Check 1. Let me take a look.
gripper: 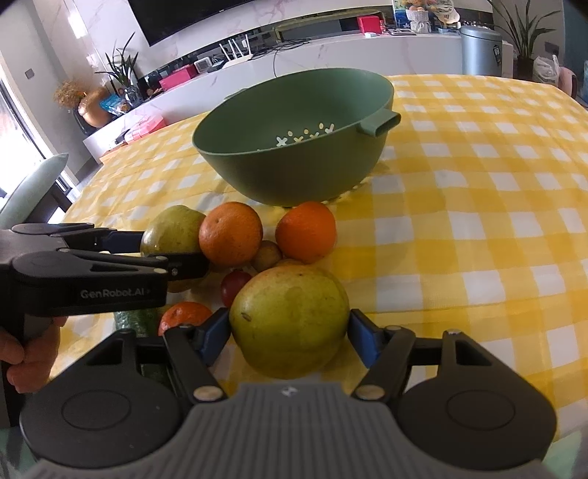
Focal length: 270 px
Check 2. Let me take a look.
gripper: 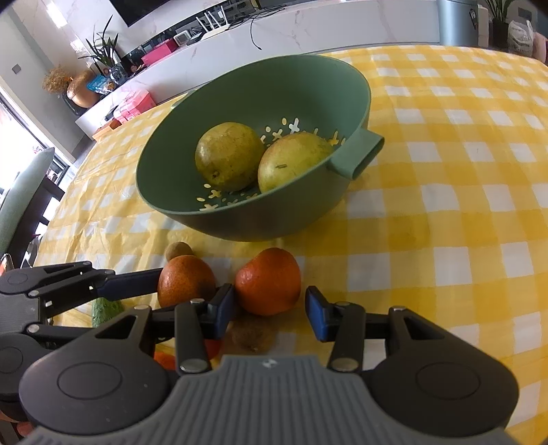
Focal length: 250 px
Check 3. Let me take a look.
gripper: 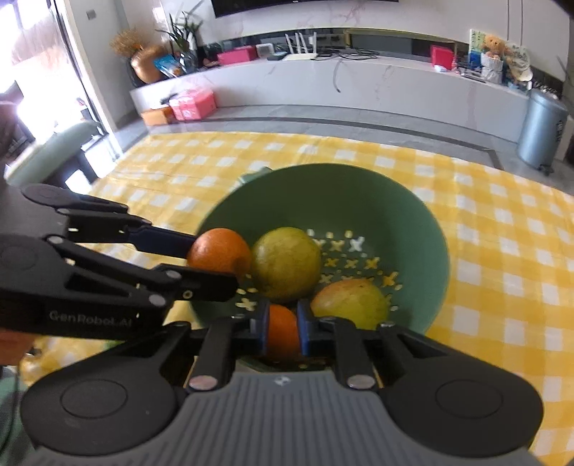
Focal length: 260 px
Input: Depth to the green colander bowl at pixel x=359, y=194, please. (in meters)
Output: 0.250
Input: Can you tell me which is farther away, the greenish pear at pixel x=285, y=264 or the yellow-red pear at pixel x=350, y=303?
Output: greenish pear
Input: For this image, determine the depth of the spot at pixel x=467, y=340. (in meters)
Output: 0.191
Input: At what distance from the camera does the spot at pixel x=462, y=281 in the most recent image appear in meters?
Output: 0.231
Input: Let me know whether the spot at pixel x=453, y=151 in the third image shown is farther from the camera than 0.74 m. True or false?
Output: true
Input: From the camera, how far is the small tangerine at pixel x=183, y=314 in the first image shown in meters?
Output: 0.171
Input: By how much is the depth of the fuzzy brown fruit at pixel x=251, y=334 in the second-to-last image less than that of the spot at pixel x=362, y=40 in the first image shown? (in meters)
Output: 1.043
